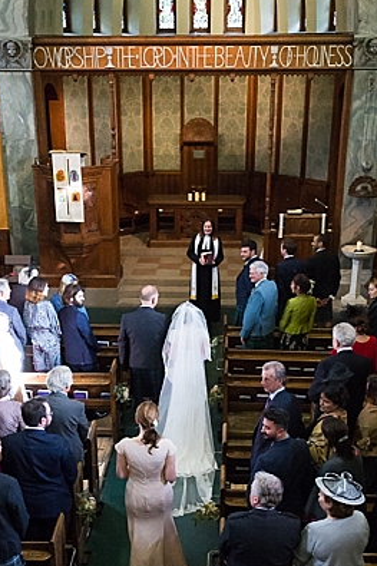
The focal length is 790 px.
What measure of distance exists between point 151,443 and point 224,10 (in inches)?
512

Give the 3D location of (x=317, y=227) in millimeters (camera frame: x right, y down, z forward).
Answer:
(2090, -879, 13071)

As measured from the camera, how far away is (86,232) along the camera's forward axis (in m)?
12.4

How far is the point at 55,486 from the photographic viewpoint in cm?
535

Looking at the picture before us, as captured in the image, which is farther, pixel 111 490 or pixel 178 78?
pixel 178 78

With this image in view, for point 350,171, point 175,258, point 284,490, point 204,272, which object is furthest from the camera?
point 175,258

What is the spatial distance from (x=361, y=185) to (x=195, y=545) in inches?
300

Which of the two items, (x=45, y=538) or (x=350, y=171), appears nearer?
(x=45, y=538)

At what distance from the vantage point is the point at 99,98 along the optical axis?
1666cm

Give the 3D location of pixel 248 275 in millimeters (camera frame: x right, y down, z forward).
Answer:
(685, -68, 9101)

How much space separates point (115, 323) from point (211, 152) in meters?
6.48

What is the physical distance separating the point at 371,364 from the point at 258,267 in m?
2.11

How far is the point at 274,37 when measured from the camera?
12.3 metres

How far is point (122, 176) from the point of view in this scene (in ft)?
56.1

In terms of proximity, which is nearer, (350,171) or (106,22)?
(350,171)

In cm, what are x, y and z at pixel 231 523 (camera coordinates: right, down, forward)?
(24, 134, 427)

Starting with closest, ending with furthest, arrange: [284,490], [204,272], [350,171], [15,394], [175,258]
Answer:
[284,490] → [15,394] → [204,272] → [350,171] → [175,258]

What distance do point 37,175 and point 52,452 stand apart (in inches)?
308

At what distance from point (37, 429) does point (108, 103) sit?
12.5 meters

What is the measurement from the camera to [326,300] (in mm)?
9961

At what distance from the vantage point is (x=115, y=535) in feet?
21.9

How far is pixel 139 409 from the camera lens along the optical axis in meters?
5.42

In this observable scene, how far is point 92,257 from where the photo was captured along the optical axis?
41.7 ft
